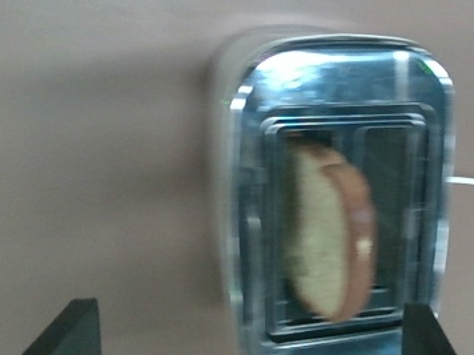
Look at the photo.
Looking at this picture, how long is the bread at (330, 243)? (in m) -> Approx. 0.105 meters.
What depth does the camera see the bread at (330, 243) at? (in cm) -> Approx. 30.9 centimeters.
